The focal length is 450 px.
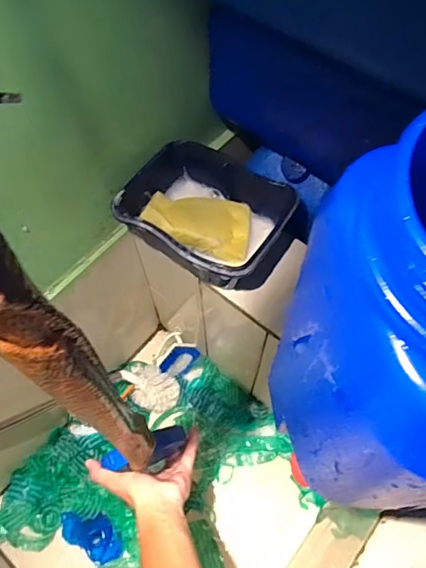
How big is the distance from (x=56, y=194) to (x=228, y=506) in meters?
0.62

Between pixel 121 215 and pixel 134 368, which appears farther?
pixel 134 368

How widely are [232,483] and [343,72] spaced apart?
70.0 cm

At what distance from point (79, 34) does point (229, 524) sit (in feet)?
2.56

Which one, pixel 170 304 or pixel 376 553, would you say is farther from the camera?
pixel 170 304

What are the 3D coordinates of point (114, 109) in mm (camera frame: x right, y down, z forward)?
(-116, -207, 531)

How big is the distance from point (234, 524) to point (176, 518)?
0.34m

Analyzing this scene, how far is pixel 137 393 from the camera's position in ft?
2.77

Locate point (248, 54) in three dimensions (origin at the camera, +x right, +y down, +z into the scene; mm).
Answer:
(41, -263, 514)

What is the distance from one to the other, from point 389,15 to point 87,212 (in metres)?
0.40

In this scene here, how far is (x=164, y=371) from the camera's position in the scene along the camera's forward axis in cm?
86.4

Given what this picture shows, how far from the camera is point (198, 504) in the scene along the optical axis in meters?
0.79

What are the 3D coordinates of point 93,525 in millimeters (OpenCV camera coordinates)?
(-208, 422, 783)

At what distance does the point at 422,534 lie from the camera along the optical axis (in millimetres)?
462

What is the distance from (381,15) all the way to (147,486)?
0.56m

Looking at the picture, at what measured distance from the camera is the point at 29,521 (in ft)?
2.56

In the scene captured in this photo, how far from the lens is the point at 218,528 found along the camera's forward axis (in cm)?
79.6

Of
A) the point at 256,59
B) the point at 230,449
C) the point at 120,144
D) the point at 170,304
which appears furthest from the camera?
the point at 170,304

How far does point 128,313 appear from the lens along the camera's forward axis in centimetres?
92.6

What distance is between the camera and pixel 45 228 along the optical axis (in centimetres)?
53.6

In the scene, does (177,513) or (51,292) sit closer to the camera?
(177,513)

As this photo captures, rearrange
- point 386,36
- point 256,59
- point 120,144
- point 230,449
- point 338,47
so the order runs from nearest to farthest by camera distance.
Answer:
point 386,36 → point 338,47 → point 256,59 → point 120,144 → point 230,449

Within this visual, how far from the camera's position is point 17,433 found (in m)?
0.85
